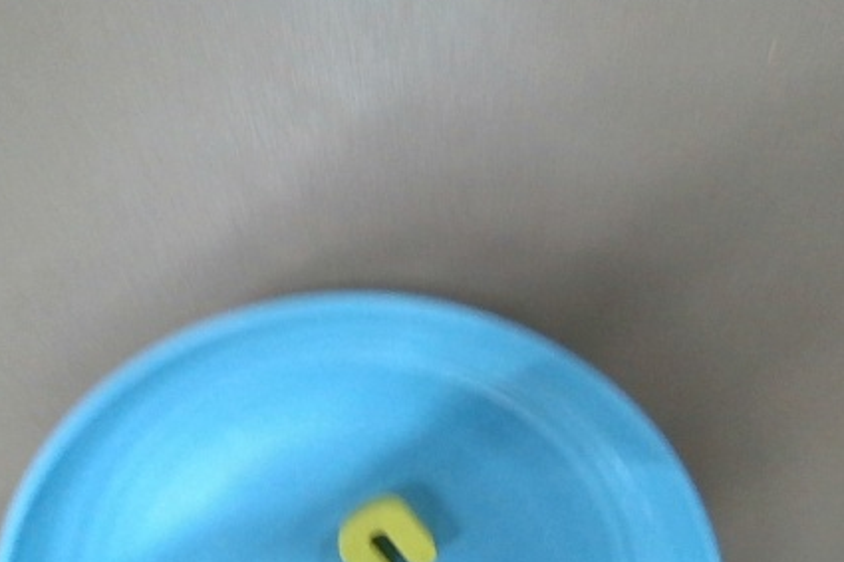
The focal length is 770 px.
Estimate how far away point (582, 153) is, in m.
0.203
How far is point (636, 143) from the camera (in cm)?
20.2
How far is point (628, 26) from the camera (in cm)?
19.6
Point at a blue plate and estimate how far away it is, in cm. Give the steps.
Pixel: (193, 491)
Endpoints: (14, 501), (715, 547)
Apparent size = sqrt((715 - 14)^2 + (547 - 501)^2) = 703 px
True size ≈ 18.2 cm
Depth = focal length * true size / apparent size = 770 * 18.2 / 703 = 19.9 cm
